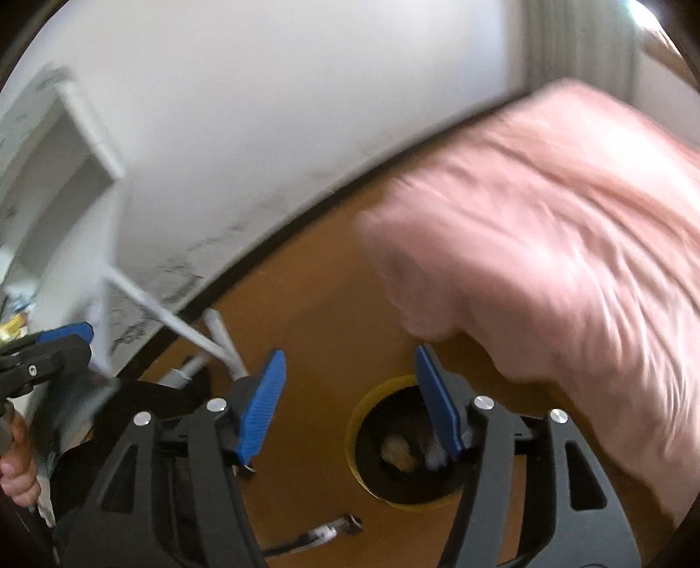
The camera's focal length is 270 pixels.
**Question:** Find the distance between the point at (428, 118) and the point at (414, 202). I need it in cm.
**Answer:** around 106.9 centimeters

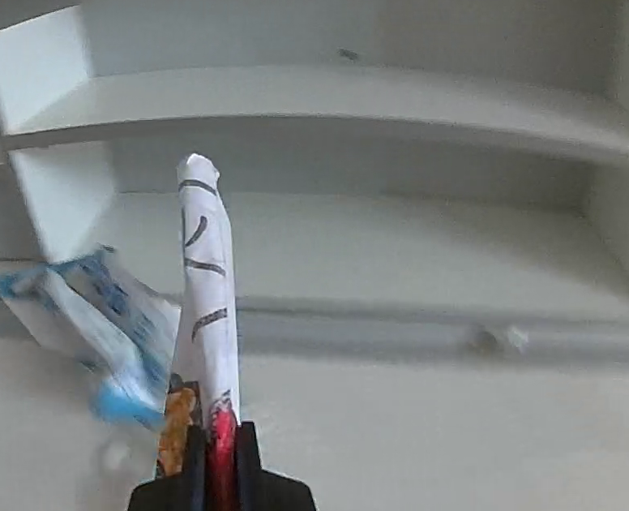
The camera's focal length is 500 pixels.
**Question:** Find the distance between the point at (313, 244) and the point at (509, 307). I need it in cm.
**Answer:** around 14.8 centimeters

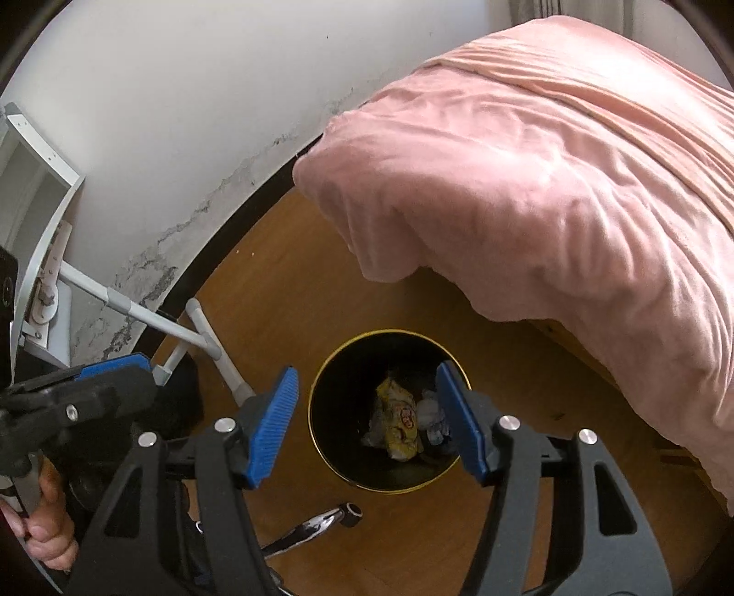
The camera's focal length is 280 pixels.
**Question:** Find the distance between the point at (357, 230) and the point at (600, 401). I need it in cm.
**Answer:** around 62.3 centimeters

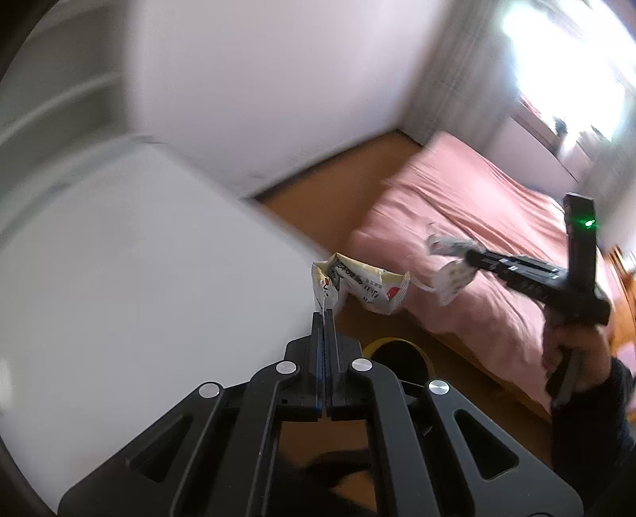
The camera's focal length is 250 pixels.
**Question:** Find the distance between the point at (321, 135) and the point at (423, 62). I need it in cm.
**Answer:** around 168.1 centimeters

